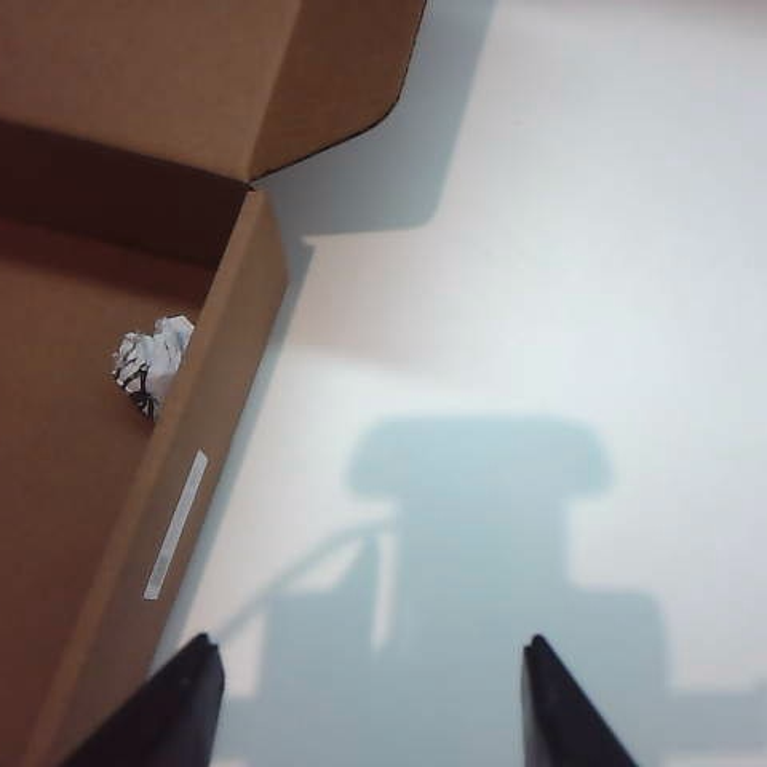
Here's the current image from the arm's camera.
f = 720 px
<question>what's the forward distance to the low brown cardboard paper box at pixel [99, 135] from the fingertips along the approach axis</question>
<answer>I'd say 0.159 m.</answer>
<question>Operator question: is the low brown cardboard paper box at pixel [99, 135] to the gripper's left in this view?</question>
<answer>Yes</answer>
